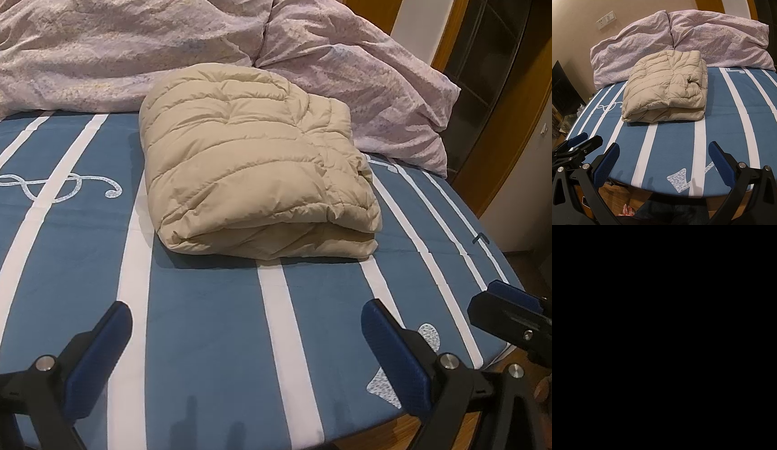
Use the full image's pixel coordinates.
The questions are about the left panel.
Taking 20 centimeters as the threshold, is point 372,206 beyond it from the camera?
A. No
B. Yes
B. Yes
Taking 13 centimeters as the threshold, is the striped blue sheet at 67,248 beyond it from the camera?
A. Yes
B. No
A. Yes
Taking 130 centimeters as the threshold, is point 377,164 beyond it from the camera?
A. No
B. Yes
A. No
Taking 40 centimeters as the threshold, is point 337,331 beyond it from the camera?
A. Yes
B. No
B. No
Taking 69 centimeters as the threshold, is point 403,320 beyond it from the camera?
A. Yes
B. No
B. No
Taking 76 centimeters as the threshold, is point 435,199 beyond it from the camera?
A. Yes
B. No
B. No
